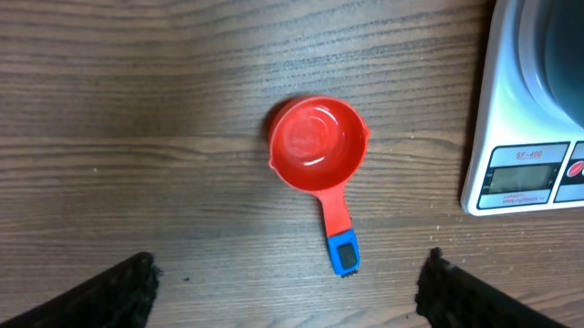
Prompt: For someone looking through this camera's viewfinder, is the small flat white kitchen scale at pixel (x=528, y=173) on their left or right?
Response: right

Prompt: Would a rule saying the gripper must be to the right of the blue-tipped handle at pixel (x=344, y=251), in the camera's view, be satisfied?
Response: no

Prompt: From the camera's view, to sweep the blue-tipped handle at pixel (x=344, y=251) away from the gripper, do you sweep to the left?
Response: no

